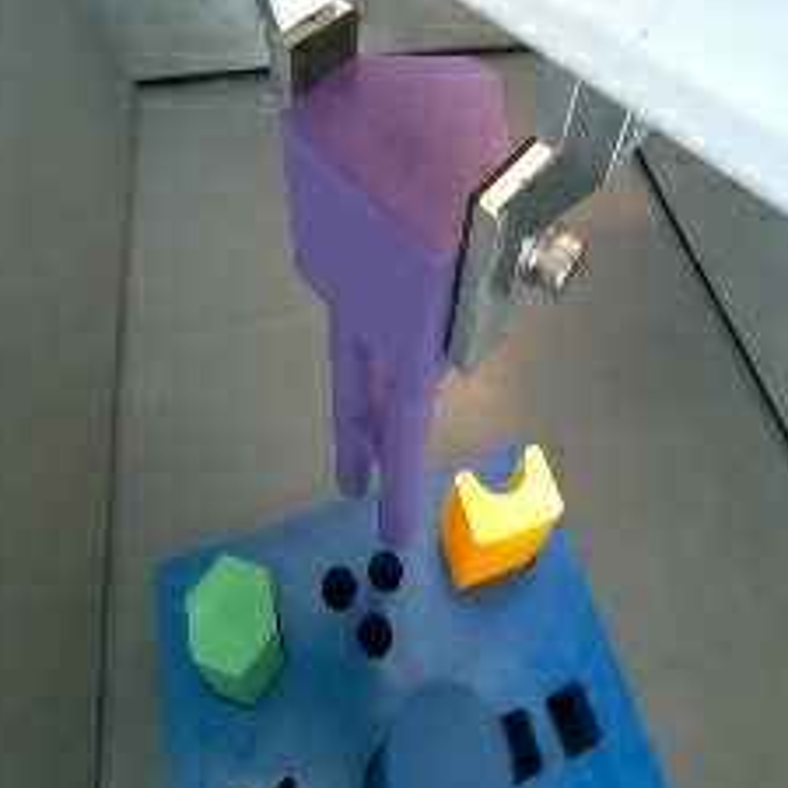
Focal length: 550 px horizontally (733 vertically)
1. Estimate the green hexagonal peg's real width, not how big it looks in the image. Report lengths in cm. Reply in plain English.
Looks like 3.6 cm.
2. Distance of the green hexagonal peg from the lens (cm)? Reply in plain English.
I'd say 24.0 cm.
